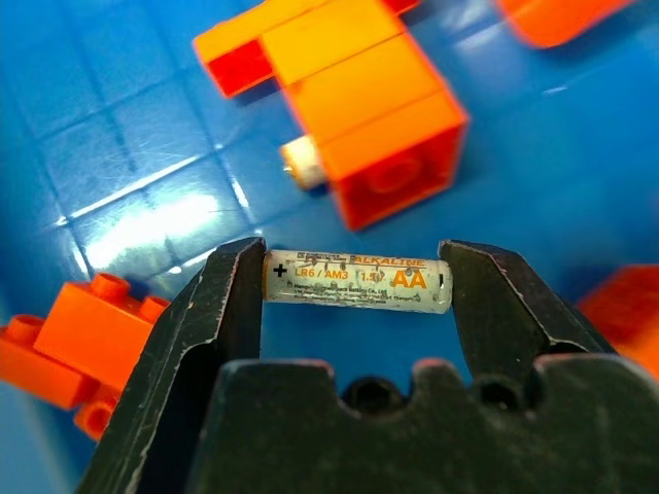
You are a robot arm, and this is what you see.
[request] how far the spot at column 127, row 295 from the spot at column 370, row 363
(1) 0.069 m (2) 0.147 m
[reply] (1) 0.069 m
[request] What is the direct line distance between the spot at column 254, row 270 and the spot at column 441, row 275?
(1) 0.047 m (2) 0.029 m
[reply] (1) 0.047 m
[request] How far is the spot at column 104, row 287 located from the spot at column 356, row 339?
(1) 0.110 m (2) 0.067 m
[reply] (2) 0.067 m
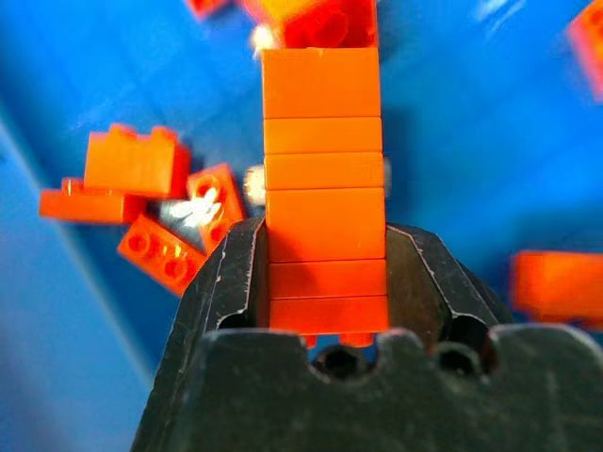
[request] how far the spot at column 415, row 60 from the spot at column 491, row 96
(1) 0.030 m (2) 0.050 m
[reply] (1) 0.030 m
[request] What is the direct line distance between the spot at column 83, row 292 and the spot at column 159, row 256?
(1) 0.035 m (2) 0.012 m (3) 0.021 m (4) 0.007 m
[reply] (1) 0.035 m
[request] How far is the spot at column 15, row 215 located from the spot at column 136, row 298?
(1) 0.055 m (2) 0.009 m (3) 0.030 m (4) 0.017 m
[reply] (1) 0.055 m
